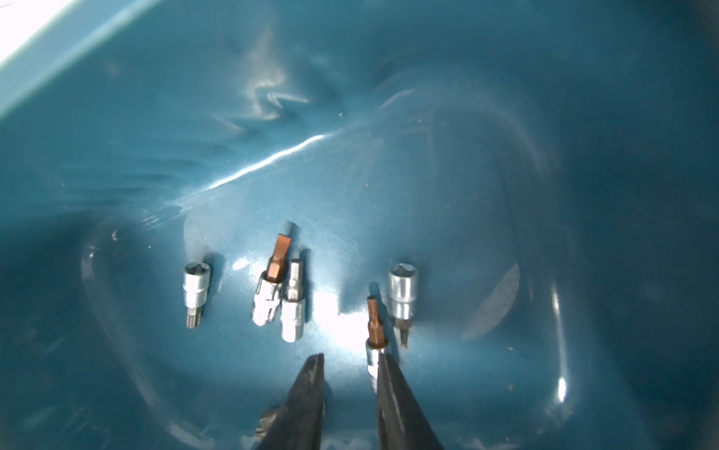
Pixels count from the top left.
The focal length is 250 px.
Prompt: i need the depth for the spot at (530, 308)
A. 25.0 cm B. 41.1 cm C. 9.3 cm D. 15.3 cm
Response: C. 9.3 cm

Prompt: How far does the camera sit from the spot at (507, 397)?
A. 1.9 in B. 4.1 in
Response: B. 4.1 in

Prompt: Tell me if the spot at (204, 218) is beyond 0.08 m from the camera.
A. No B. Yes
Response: B. Yes

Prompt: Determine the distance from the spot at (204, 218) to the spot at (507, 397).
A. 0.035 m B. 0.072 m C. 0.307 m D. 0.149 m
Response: D. 0.149 m

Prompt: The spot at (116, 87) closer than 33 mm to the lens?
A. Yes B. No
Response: B. No

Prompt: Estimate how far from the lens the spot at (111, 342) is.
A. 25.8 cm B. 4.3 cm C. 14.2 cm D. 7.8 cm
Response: C. 14.2 cm

